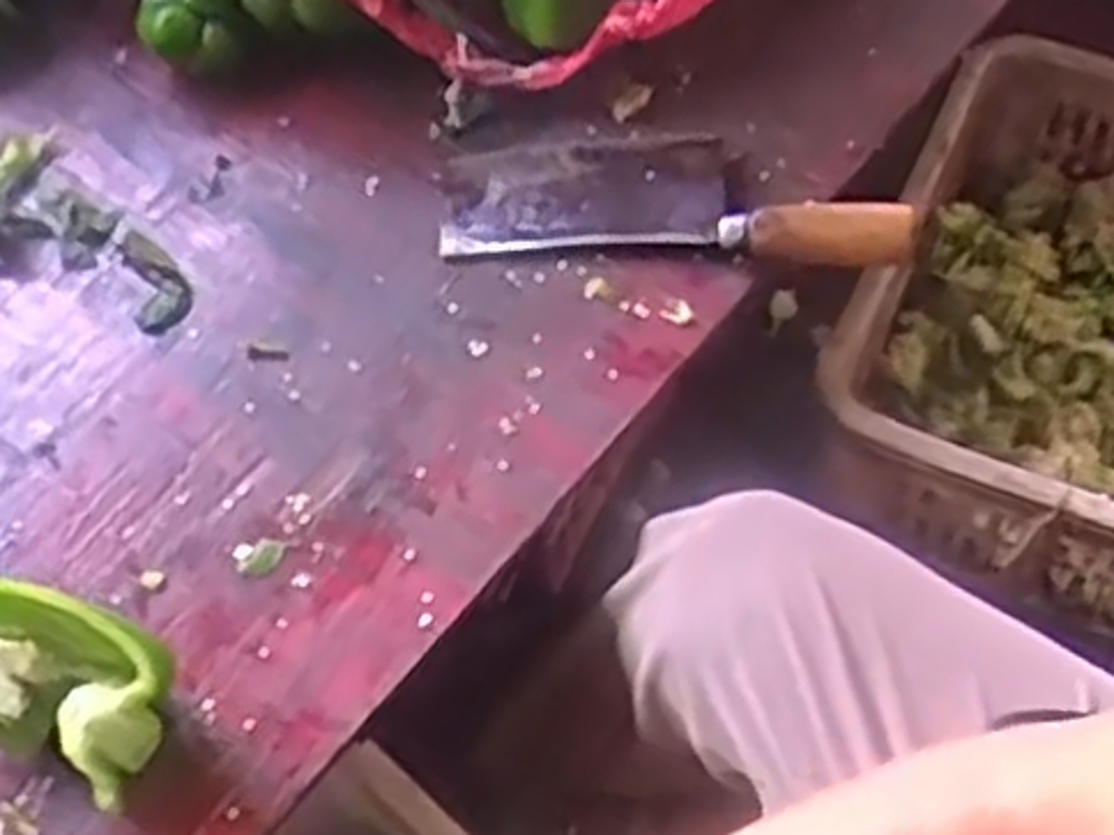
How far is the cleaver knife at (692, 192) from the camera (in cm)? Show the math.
Edge pixels: (450, 198), (910, 204)
Actual size across the view ≈ 24.8 cm
Size in pixels = √((910 − 450)² + (204 − 198)²) = 460 px
Focal length ≈ 1410 px
Depth = focal length × actual size ÷ size in pixels = 1410 × 24.8 ÷ 460 = 76.0 cm
